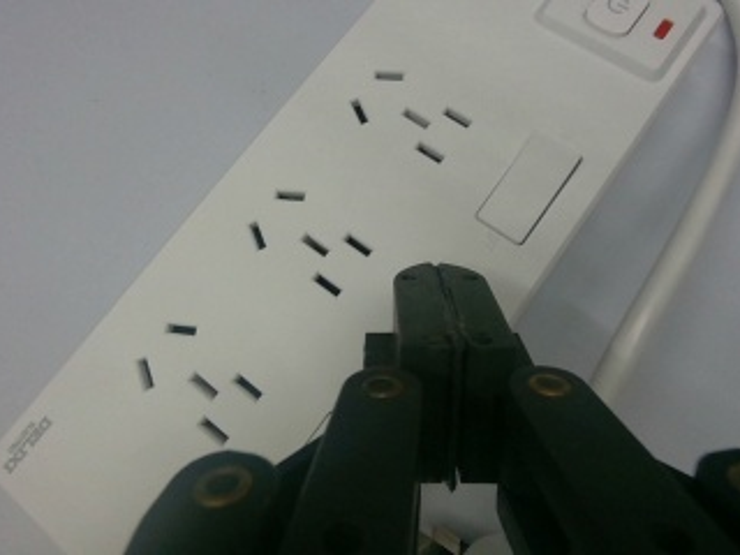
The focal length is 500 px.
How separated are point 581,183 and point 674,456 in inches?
2.95

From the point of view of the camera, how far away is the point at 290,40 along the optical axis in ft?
0.585

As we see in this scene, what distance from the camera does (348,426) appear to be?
2.54 inches

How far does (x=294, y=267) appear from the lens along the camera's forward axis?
0.128 metres

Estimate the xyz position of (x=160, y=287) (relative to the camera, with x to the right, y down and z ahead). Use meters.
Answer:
(-0.054, 0.003, 0.131)

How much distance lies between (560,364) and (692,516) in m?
0.090

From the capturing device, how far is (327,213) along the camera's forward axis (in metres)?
0.131

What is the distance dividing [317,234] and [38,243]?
10.4cm

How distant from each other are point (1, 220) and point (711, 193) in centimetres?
21.7

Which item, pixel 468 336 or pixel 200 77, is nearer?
pixel 468 336

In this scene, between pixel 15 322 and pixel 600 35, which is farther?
pixel 15 322

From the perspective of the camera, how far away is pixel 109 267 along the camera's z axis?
16.3 centimetres

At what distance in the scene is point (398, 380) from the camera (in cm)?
7.3

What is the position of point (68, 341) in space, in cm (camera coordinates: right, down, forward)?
(-9.3, 2.0, 15.8)

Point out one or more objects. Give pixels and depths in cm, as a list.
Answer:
- power strip (283, 267): 12.8 cm
- switch (620, 21): 13.2 cm

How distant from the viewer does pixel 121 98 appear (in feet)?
0.595

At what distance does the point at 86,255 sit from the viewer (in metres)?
0.166

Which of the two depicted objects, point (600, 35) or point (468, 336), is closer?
point (468, 336)
